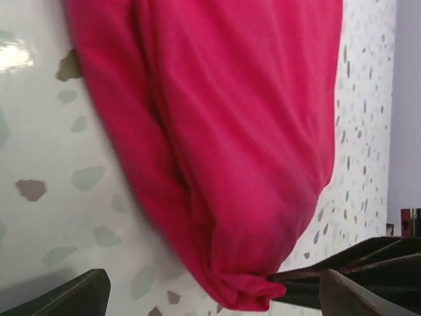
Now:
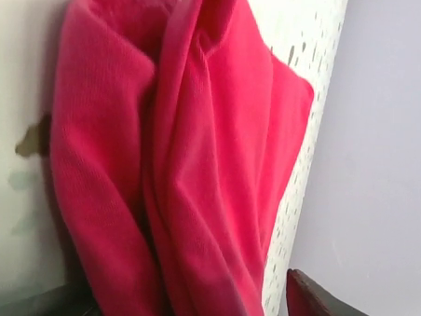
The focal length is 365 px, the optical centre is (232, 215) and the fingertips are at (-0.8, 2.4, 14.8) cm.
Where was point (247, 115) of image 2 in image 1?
[237, 7]
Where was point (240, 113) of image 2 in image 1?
[227, 7]
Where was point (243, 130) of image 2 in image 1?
[238, 21]
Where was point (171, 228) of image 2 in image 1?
[171, 107]
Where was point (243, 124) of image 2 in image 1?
[235, 16]
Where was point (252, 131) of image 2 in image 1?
[252, 21]
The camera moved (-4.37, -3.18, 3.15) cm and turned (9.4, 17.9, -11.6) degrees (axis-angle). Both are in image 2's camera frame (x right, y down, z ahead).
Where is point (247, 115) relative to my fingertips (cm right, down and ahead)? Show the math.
In image 1: (237, 7)
Lens distortion: small
Without the rotation = (237, 7) rotated by (-9.4, -17.9, 11.6) degrees = (159, 69)
Parallax in x = 159 - 247 = -88 px
Pixels from centre = 159 - 232 = -73 px
Depth = (focal length · move right - pixels from centre · move ahead) / parallax = (365 · (-4.37) - (-73) · 3.15) / (-88) = (-1595.05 - (-229.95)) / (-88) = -1365.1 / (-88) = 15.5 cm
Right of the camera = (x - centre x) · depth / focal length = (247 - 232) · 15.5 / 365 = 0.6 cm
Down from the camera = (y - centre y) · depth / focal length = (115 - 215) · 15.5 / 365 = -4.2 cm
Offset = (right, down, depth) - fingertips = (0.6, -4.2, 15.5) - (-0.8, 2.4, 14.8) = (1.4, -6.6, 0.7) cm
Between the fingers? no
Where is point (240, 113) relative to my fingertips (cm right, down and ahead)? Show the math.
In image 1: (227, 7)
Lens distortion: small
Without the rotation = (227, 7) rotated by (-9.4, -17.9, 11.6) degrees = (150, 66)
Parallax in x = 150 - 240 = -90 px
Pixels from centre = 150 - 232 = -82 px
Depth = (focal length · move right - pixels from centre · move ahead) / parallax = (365 · (-4.37) - (-82) · 3.15) / (-90) = (-1595.05 - (-258.3)) / (-90) = -1336.75 / (-90) = 14.9 cm
Right of the camera = (x - centre x) · depth / focal length = (240 - 232) · 14.9 / 365 = 0.3 cm
Down from the camera = (y - centre y) · depth / focal length = (113 - 215) · 14.9 / 365 = -4.2 cm
Offset = (right, down, depth) - fingertips = (0.3, -4.2, 14.9) - (-0.8, 2.4, 14.8) = (1.1, -6.6, 0.1) cm
Between the fingers? no
